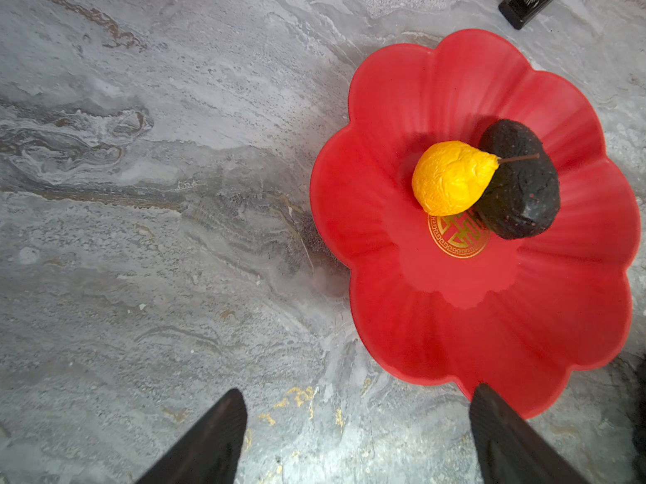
> If the fruit bowl at <475, 308> were pushed sideways toward the image's middle, would it go right or left?
Left
> Which way should the camera pan to push the fruit bowl at <475, 308> out of the frame as quickly as possible: right or left?
Left
